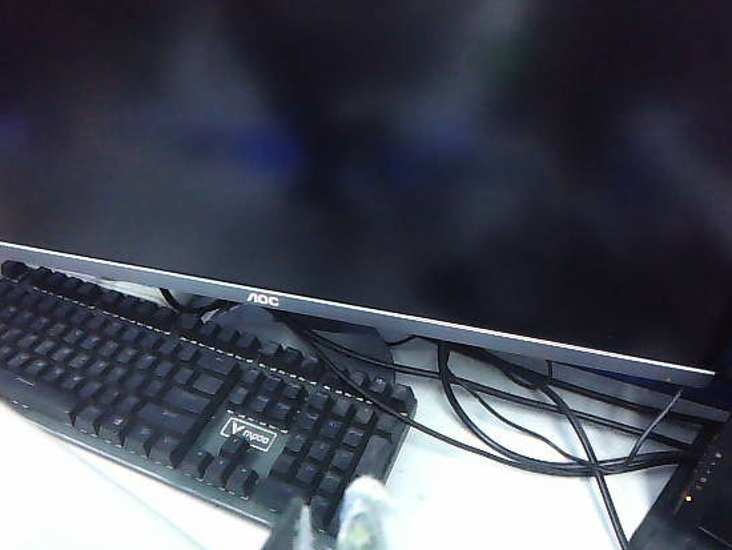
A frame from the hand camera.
camera to the keyboard at (176, 386) distance pls
In cm, please.
50

Out of the spot at (164, 115) and the spot at (12, 333), which is closer in?
spot at (164, 115)

Could you estimate how far the spot at (256, 231) is from the camera (cm)?
41

